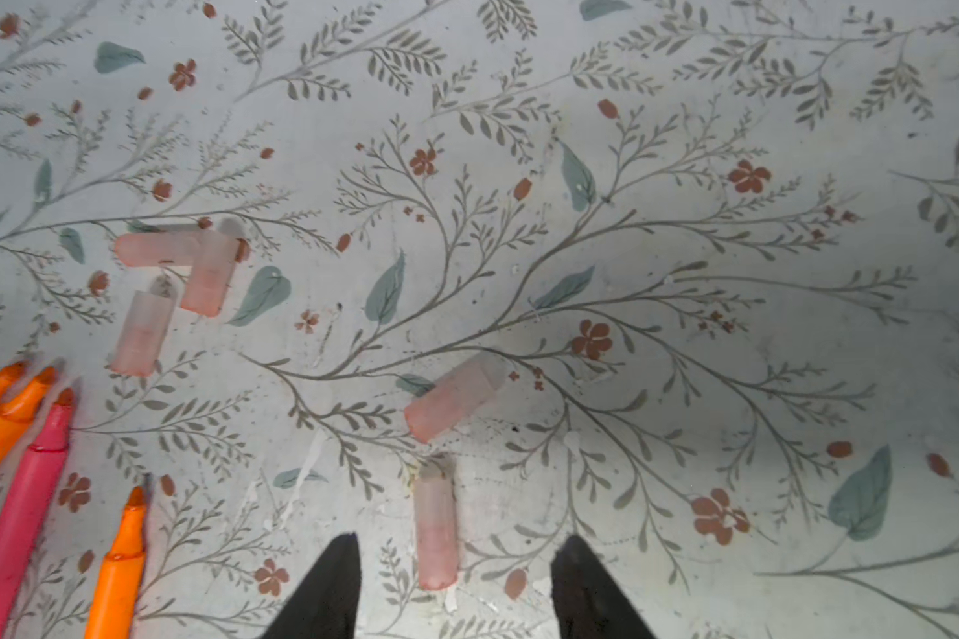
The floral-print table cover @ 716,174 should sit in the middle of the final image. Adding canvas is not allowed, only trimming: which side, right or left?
left
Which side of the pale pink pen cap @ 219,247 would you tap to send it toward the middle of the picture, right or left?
left
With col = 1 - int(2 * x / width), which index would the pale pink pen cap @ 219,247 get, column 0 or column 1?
column 1
